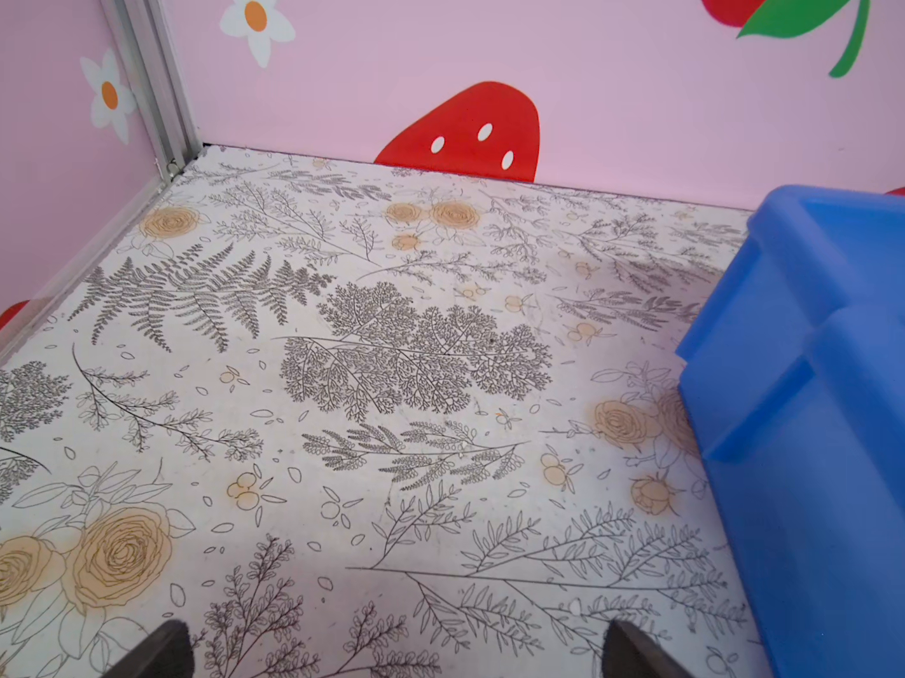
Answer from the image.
how far r the fingers from the blue bin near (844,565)
No need to be exact.
Answer:
Approximately 14 cm.
